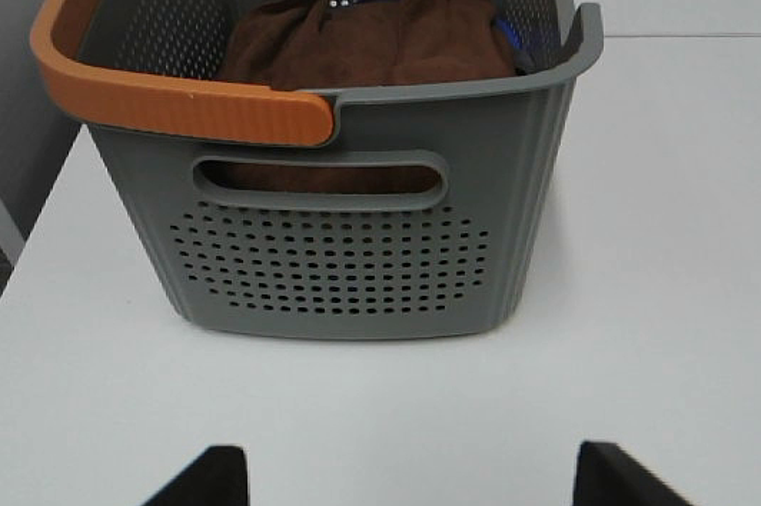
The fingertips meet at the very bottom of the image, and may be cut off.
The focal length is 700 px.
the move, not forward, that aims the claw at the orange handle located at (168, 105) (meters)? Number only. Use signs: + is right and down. (-0.099, -0.046)
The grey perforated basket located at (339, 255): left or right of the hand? left
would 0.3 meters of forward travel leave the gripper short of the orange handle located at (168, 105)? No
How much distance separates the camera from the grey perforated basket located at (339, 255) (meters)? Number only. 0.376
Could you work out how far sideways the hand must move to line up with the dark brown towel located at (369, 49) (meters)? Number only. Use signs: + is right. -0.020
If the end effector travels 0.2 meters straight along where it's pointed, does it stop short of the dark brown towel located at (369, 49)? Yes
